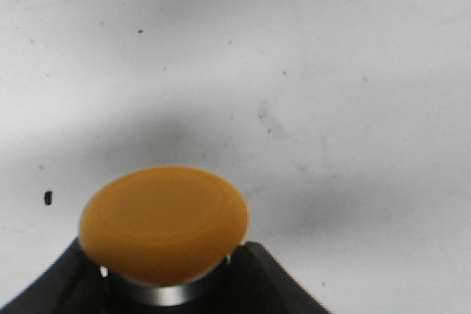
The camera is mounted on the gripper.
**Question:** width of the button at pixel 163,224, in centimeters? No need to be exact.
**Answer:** 4 cm

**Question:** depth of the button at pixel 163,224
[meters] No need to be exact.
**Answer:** 0.10 m

